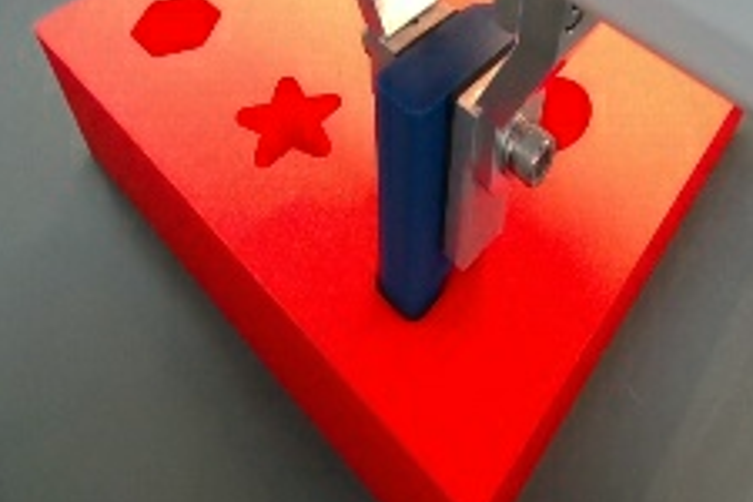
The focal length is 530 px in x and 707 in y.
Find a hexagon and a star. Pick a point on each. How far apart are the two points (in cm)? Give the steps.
Hexagon: pixel (179, 25), depth ~ 22.8 cm
Star: pixel (292, 118), depth ~ 19.2 cm
Gap in the image plane ~ 7.1 cm
Depth gap = 22.8 - 19.2 = 3.6 cm
Straight-line distance = sqrt(gap in the image plane**2 + depth gap**2) = sqrt(7.1**2 + 3.6**2) = 8.0 cm
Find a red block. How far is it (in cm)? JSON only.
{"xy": [446, 416], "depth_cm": 13.5}
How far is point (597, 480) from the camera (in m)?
0.179
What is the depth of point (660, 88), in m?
0.198
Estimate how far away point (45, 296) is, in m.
0.210
